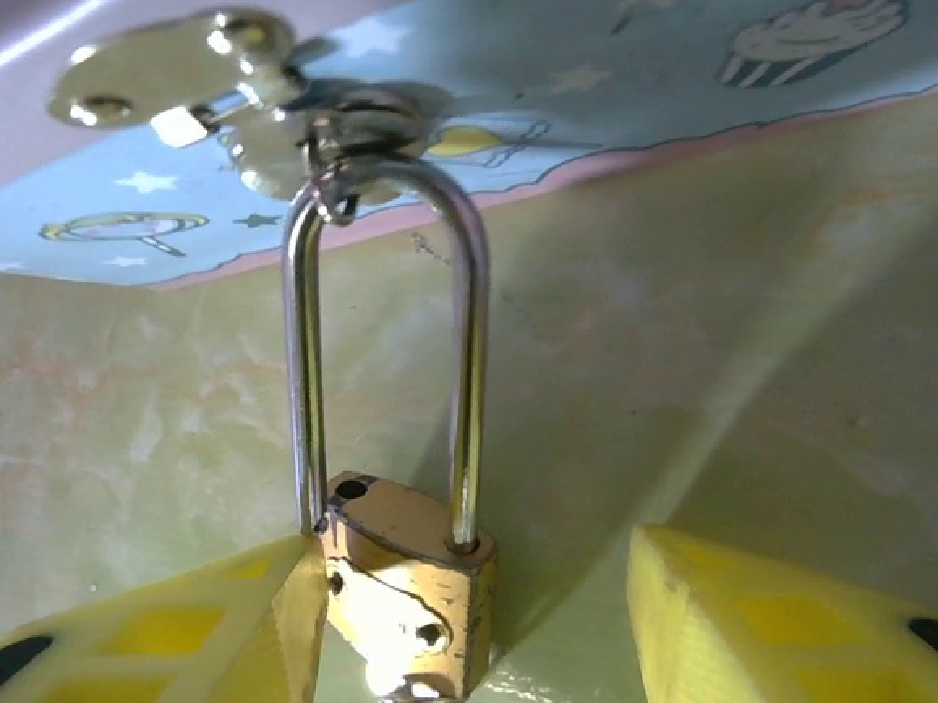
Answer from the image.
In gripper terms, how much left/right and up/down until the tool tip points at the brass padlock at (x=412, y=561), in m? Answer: left: 0.01m, up: 0.00m
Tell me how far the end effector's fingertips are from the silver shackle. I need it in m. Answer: 0.06m
